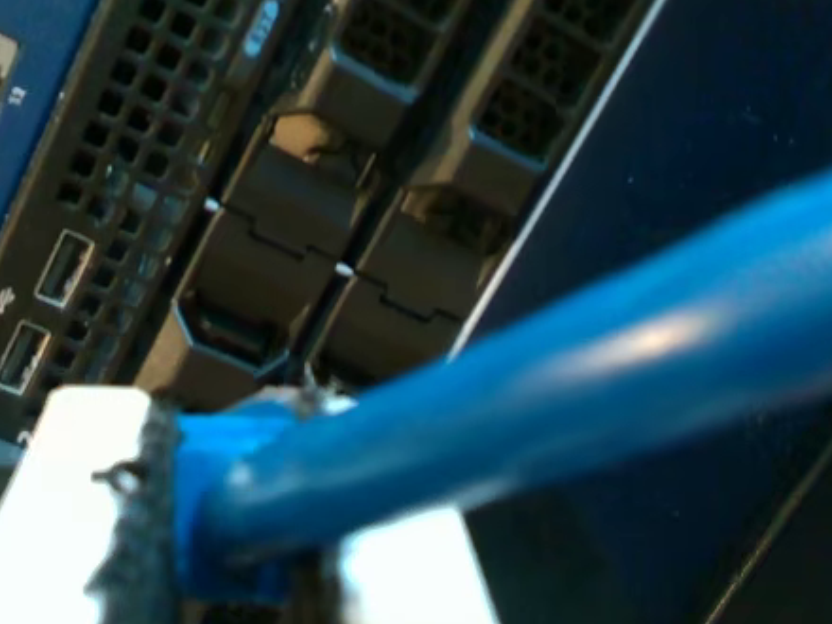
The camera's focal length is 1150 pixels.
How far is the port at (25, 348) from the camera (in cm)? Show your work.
Actual span: about 1.4 cm
Opposite edges: (5, 389), (37, 327)
Span in pixels = sqrt((37 - 5)^2 + (389 - 327)^2) = 70 px
Depth = focal length * actual span / span in pixels = 1150 * 1.4 / 70 = 23.0 cm
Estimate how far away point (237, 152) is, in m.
0.212
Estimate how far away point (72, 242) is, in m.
0.216
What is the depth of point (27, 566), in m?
0.081
